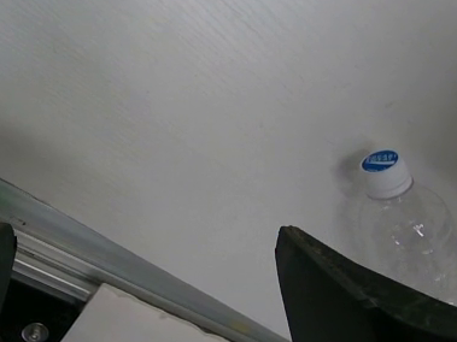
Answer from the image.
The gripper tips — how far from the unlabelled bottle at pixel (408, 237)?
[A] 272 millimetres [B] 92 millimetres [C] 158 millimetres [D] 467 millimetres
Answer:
A
